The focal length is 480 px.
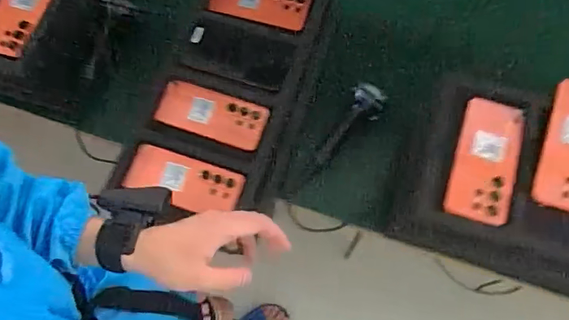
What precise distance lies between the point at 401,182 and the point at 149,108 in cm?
44.5

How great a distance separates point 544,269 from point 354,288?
2.955 ft

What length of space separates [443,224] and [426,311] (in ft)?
2.762

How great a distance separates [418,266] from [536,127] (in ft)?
3.171

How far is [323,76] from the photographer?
0.832 metres

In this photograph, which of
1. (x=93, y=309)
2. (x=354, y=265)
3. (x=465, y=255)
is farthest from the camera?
(x=354, y=265)

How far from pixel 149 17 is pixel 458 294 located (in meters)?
1.223

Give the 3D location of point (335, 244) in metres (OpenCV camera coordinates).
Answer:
(0.172, 0.285, 1.613)

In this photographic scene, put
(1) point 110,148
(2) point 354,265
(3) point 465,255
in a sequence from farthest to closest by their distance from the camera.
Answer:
(2) point 354,265
(1) point 110,148
(3) point 465,255

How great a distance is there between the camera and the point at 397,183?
0.804m

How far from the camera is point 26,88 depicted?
30.32 inches

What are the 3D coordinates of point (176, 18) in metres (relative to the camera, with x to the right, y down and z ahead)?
(-0.192, -0.252, 0.846)

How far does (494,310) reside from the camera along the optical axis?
4.741ft

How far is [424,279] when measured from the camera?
1.534 m

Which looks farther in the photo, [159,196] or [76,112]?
[76,112]

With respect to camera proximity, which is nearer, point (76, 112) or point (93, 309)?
point (93, 309)

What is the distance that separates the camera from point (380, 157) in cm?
81.5

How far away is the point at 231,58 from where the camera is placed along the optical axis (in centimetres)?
82.9

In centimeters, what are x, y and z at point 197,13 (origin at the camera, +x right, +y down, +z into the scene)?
(-15.5, -26.2, 85.0)

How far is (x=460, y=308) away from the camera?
58.25 inches

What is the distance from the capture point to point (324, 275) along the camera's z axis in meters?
1.590

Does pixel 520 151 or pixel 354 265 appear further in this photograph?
pixel 354 265

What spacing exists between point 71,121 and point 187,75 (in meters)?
0.215
